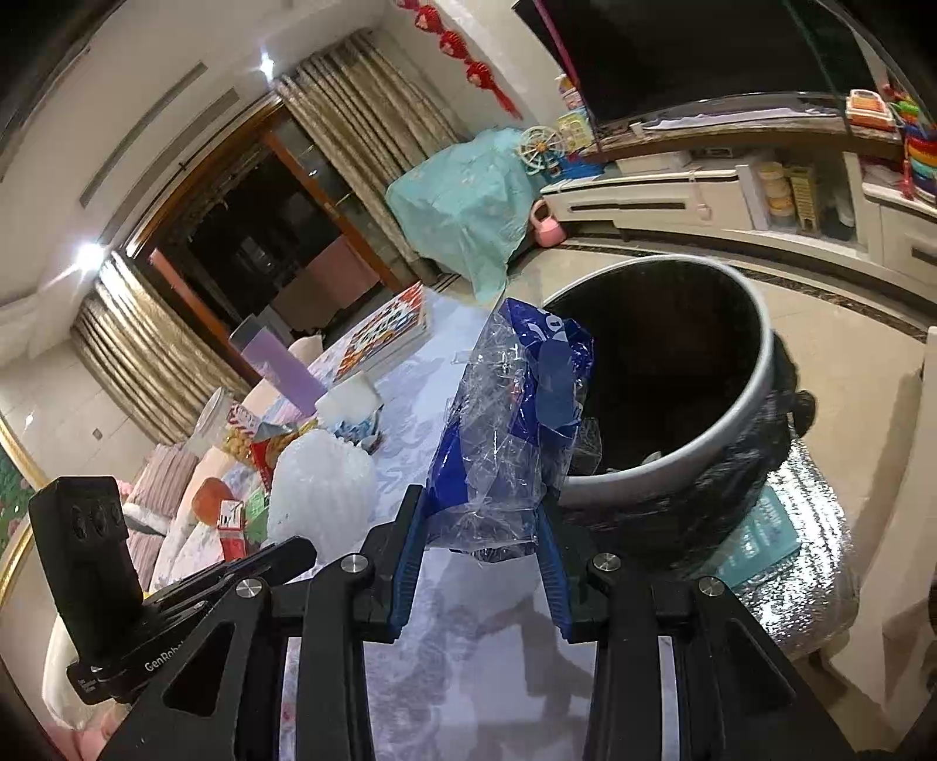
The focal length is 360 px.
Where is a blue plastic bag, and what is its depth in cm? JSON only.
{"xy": [515, 413], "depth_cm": 11.8}
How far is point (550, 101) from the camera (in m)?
1.356
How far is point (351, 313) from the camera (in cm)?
359.3
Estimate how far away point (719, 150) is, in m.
0.714
